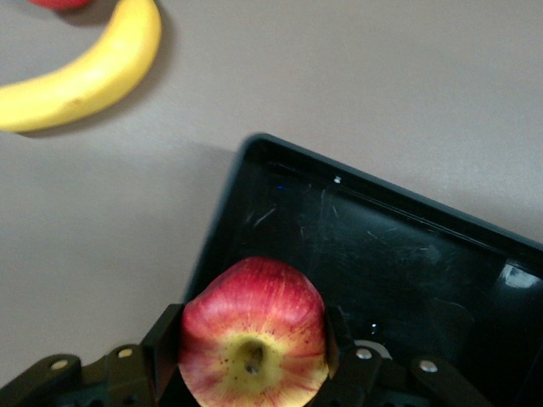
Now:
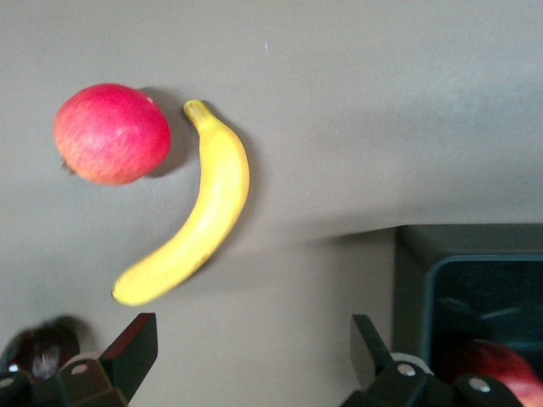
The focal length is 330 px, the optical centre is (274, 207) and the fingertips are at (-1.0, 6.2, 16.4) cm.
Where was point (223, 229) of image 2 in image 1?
[106, 81]
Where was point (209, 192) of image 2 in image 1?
[106, 42]
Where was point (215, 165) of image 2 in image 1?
[122, 20]
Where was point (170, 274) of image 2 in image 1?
[38, 105]
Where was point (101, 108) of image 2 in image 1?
out of view
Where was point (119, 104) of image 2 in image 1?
out of view
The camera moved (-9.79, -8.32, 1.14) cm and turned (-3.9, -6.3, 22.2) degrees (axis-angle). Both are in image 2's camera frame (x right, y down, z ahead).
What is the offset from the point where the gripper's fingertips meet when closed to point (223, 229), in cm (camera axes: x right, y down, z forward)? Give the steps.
In image 1: (106, 81)
Lens distortion: small
Without the rotation = (106, 81) rotated by (3.9, 6.3, -22.2) degrees = (108, 127)
Shift in x = 108 - 223 = -115 px
Pixels from centre = 108 - 274 = -166 px
Depth = (focal length * move right - pixels from centre * move ahead) / shift = (330 * (-9.79) - (-166) * 1.14) / (-115) = (-3230.7 - (-189.24)) / (-115) = -3041.46 / (-115) = 26.4 cm
Right of the camera = (x - centre x) * depth / focal length = (223 - 274) * 26.4 / 330 = -4.1 cm
Down from the camera = (y - centre y) * depth / focal length = (229 - 207) * 26.4 / 330 = 1.8 cm
Offset = (right, down, depth) - fingertips = (-4.1, 1.8, 26.4) - (-1.0, 6.2, 16.4) = (-3.1, -4.4, 10.0) cm
Between the fingers? no
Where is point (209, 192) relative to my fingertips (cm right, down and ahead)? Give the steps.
In image 1: (106, 42)
Lens distortion: small
Without the rotation = (106, 42) rotated by (3.9, 6.3, -22.2) degrees = (93, 92)
Shift in x = 93 - 209 = -116 px
Pixels from centre = 93 - 274 = -181 px
Depth = (focal length * move right - pixels from centre * move ahead) / shift = (330 * (-9.79) - (-181) * 1.14) / (-116) = (-3230.7 - (-206.34)) / (-116) = -3024.36 / (-116) = 26.1 cm
Right of the camera = (x - centre x) * depth / focal length = (209 - 274) * 26.1 / 330 = -5.1 cm
Down from the camera = (y - centre y) * depth / focal length = (192 - 207) * 26.1 / 330 = -1.2 cm
Offset = (right, down, depth) - fingertips = (-5.1, -1.2, 26.1) - (-1.0, 6.2, 16.4) = (-4.1, -7.4, 9.7) cm
Between the fingers? no
